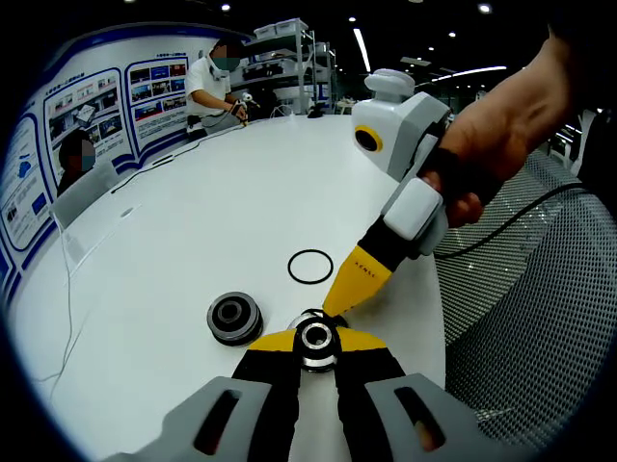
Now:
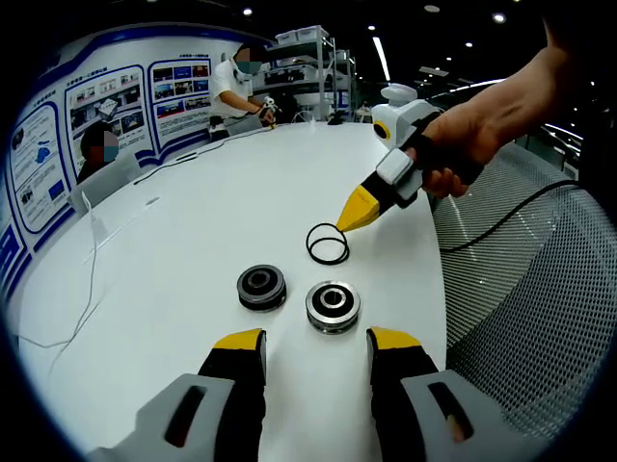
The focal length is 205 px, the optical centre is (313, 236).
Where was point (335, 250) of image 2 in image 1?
[318, 268]
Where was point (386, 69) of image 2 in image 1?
[366, 61]
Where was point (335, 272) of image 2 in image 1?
[318, 293]
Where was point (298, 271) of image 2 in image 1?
[275, 295]
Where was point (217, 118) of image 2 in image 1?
[194, 118]
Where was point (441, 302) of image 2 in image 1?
[438, 322]
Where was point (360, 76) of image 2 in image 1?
[340, 68]
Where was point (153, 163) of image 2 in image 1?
[133, 167]
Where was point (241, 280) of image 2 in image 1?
[211, 313]
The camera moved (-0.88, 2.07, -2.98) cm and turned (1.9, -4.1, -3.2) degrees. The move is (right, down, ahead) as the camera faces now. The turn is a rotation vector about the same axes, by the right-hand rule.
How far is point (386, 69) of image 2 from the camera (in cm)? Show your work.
Same point in image 1: (366, 61)
Lens distortion: too large to triangulate
Depth ≈ 412.3 cm
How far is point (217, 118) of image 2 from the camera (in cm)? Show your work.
Same point in image 1: (194, 118)
Lens distortion: too large to triangulate
Depth ≈ 132.7 cm
